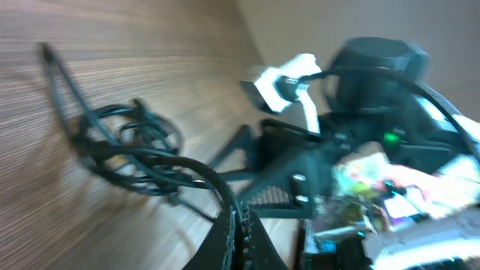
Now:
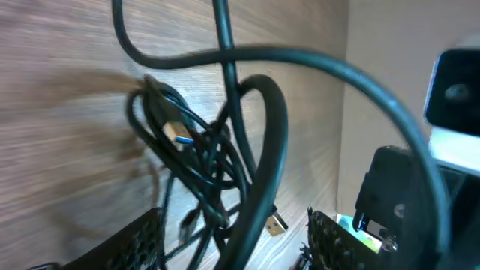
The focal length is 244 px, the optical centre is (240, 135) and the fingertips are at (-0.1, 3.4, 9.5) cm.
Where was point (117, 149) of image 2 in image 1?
[105, 195]
